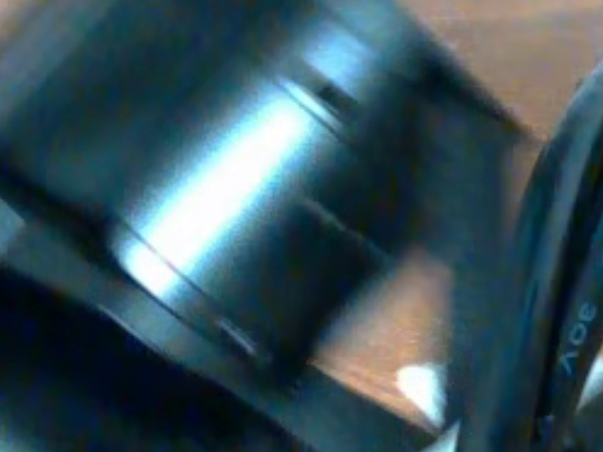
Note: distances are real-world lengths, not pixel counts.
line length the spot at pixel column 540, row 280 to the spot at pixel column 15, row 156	0.07 metres.
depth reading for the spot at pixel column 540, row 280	0.07 metres.
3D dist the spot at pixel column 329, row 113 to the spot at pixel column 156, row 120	0.02 metres.
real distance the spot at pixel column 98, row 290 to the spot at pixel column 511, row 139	0.06 metres.
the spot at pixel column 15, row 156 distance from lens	0.11 metres.
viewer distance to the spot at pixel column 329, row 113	0.11 metres.
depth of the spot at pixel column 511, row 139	0.12 metres.
